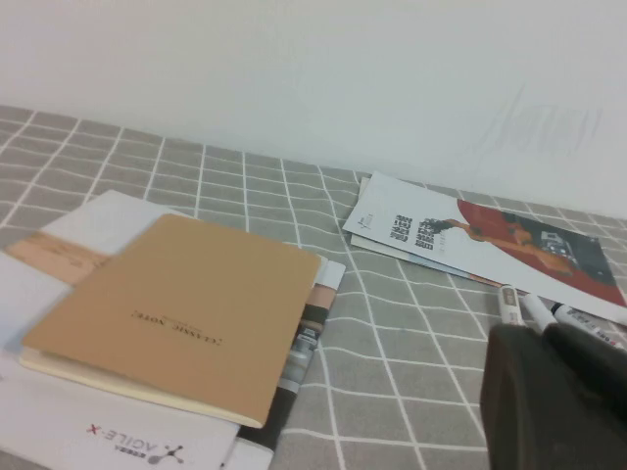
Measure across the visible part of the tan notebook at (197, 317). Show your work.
True span ~ 14.8 cm
Opposite edges: (79, 283), (290, 344)
Span in the image = sqrt((290 - 79)**2 + (344 - 283)**2) = 220 px
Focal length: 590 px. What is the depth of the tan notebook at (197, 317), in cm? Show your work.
Depth = focal length * true span / span in the image = 590 * 14.8 / 220 = 39.7 cm
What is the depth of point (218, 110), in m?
0.717
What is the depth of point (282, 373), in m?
0.380
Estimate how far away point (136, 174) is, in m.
0.618
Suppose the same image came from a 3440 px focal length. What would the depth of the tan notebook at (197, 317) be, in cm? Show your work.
Depth = focal length * true span / span in the image = 3440 * 14.8 / 220 = 231.4 cm
